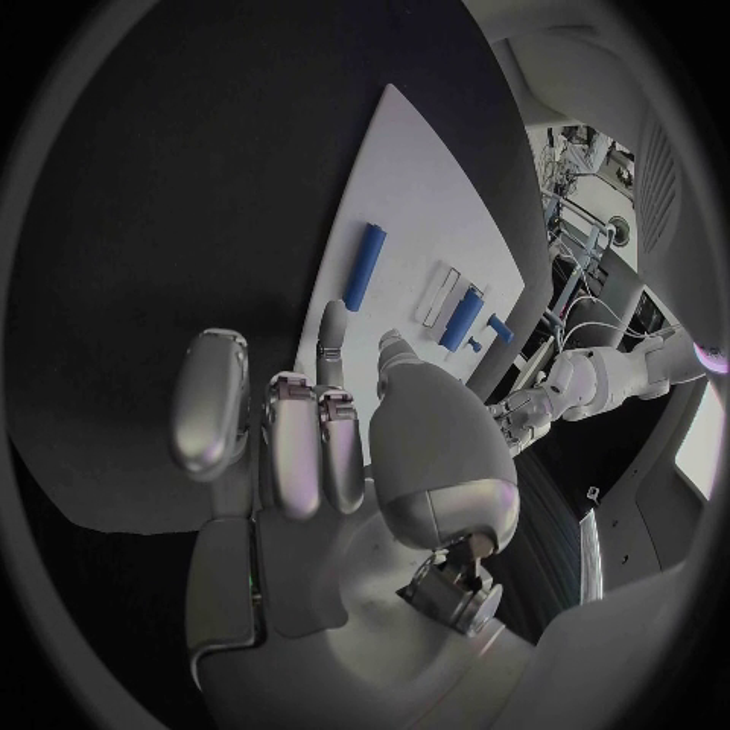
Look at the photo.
- depth of the bar near (365, 266): 128 millimetres
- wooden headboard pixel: Not in this picture
